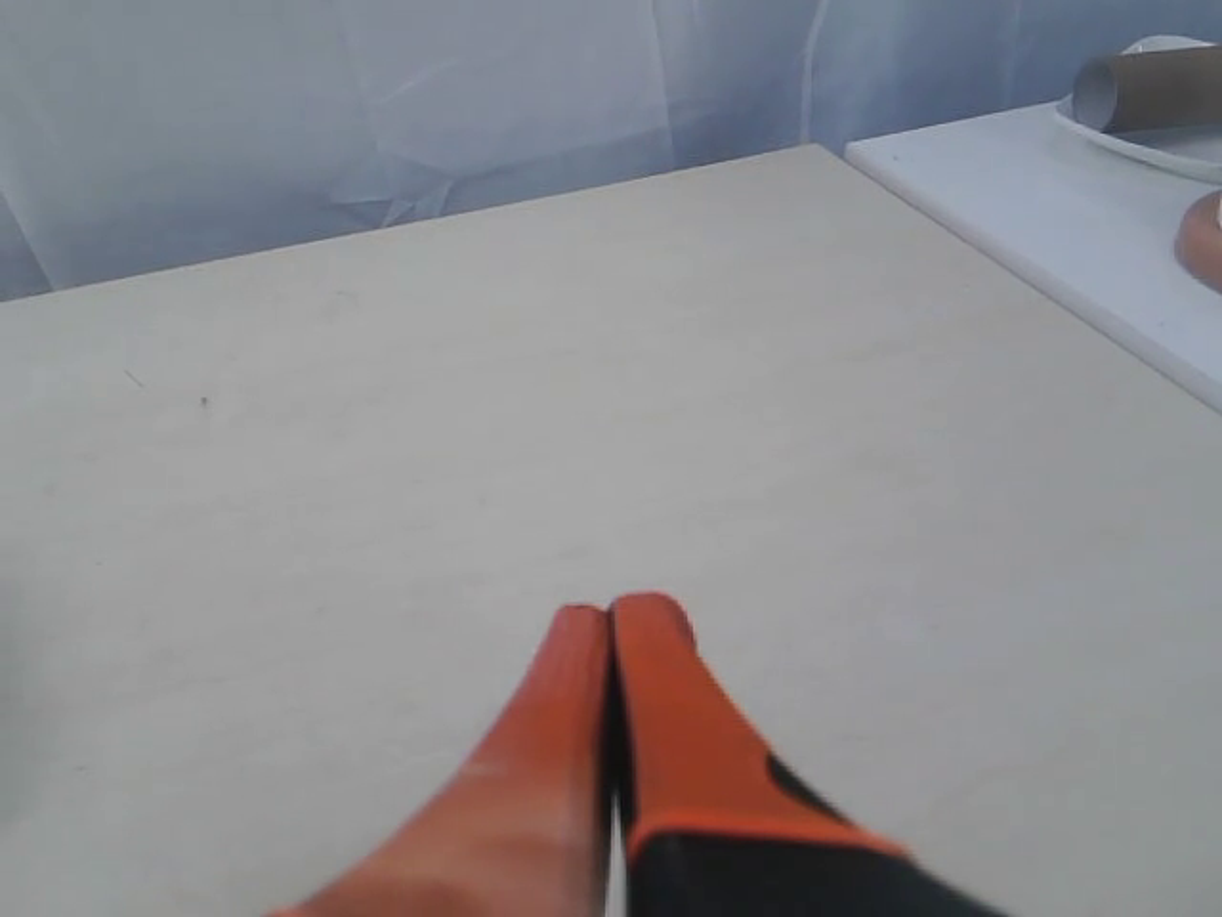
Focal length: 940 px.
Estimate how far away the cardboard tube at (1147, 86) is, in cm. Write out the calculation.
Physical span ≈ 4.7 cm
Edges: (1145, 54), (1151, 128)
Span in pixels = √((1151 - 1145)² + (128 - 54)²) = 74 px
Depth = focal length × physical span / span in pixels = 940 × 4.7 / 74 = 59.7 cm
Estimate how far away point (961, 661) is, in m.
0.315
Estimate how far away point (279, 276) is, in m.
0.598
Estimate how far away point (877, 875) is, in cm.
6.2
